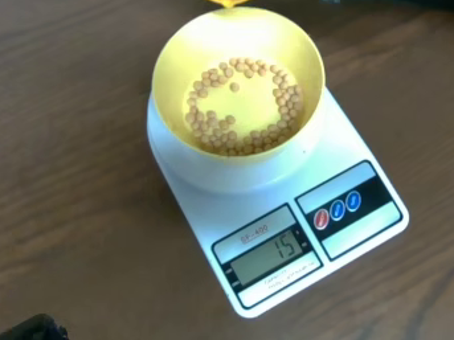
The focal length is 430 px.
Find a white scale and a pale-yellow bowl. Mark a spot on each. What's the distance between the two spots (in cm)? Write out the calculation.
White scale: pixel (282, 229), depth ≈ 32.7 cm
Pale-yellow bowl: pixel (241, 31), depth ≈ 32.8 cm
Difference across the image ≈ 15.5 cm
Depth difference = 32.8 - 32.7 = 0.1 cm
Distance = √(difference across the image² + depth difference²) = √(15.5² + 0.1²) = 15.5 cm
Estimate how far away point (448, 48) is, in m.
0.395
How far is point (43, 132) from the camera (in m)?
0.382
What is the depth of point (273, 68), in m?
0.344
